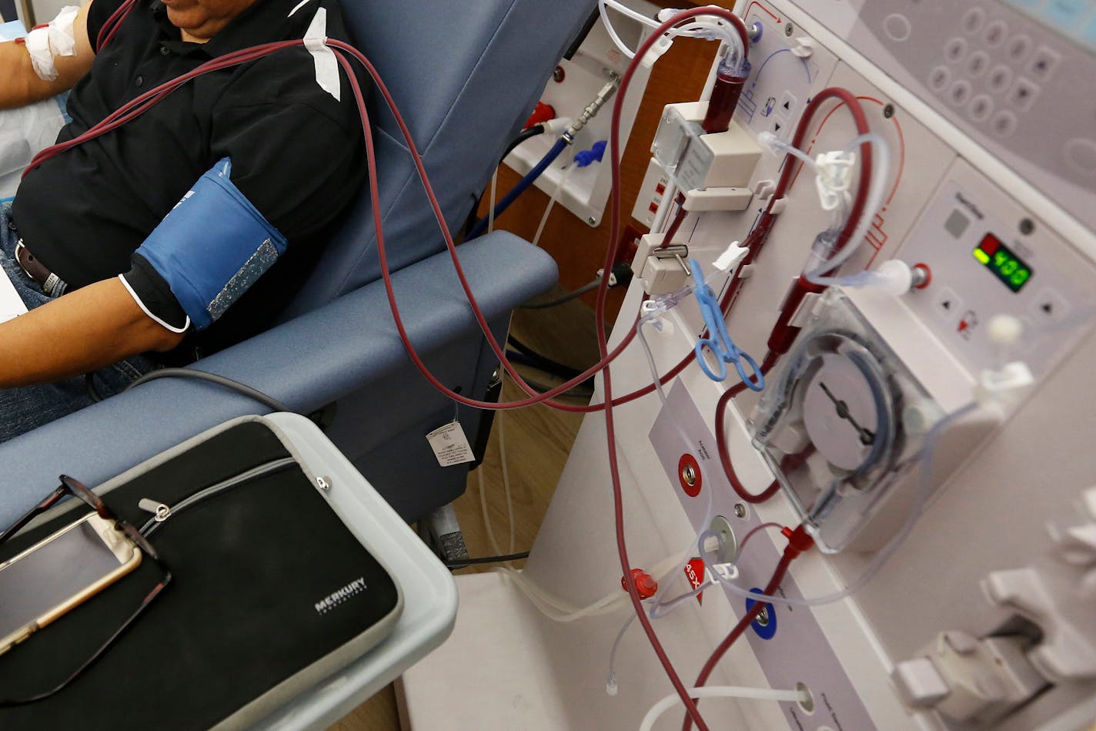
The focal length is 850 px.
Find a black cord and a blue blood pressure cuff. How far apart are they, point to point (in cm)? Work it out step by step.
Black cord: pixel (216, 381), depth ≈ 77.1 cm
Blue blood pressure cuff: pixel (203, 255), depth ≈ 85.5 cm
Difference in the image plane ≈ 13.3 cm
Depth difference = 85.5 - 77.1 = 8.4 cm
Straight-line distance = √(difference in the image plane² + depth difference²) = √(13.3² + 8.4²) = 15.7 cm
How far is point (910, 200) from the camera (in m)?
0.555
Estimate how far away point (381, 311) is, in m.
0.872
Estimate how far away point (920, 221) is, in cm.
54.9
